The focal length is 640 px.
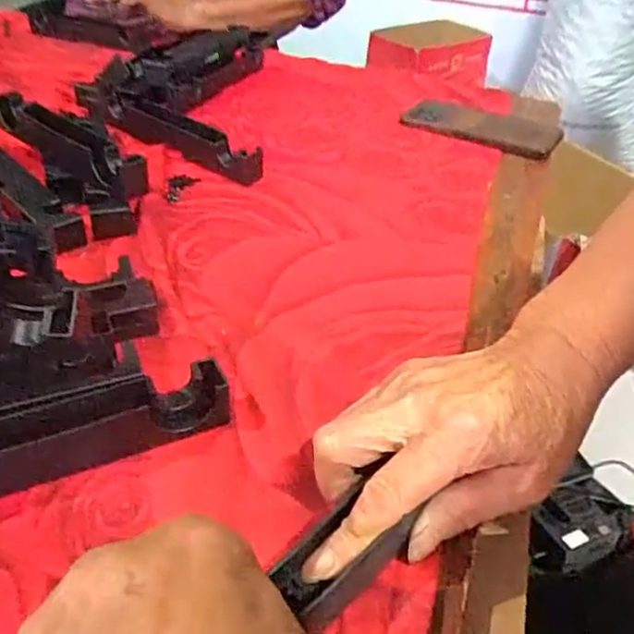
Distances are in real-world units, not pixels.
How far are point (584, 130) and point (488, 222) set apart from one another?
1.334 metres

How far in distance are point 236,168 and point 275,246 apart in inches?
4.49

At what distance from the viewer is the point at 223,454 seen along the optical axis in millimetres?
327

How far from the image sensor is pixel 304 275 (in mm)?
455

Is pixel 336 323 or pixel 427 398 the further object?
pixel 336 323

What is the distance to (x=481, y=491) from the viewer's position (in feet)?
0.910

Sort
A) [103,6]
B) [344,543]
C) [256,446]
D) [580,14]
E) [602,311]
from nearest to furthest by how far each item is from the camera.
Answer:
[344,543]
[602,311]
[256,446]
[103,6]
[580,14]

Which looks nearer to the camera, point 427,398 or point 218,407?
point 427,398

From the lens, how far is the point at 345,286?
442 mm

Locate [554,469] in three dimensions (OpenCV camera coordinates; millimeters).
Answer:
(103, 66, 277)

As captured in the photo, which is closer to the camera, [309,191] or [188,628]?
[188,628]

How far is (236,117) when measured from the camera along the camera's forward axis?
679 millimetres

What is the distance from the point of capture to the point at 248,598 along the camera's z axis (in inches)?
5.96

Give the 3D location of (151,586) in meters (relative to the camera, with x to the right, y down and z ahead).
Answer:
(-0.039, 0.064, 0.151)

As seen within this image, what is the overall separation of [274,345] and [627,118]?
1.619m

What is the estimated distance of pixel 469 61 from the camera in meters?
1.668

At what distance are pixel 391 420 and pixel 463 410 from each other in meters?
0.032

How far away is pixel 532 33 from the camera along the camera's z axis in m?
1.869

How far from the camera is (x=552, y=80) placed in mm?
1624

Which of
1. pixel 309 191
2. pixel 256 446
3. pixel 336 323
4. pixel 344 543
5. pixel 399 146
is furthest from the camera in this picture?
pixel 399 146

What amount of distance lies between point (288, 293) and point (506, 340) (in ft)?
0.553

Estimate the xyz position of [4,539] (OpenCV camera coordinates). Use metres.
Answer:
(-0.139, 0.099, 0.284)

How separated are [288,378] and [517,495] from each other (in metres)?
0.142
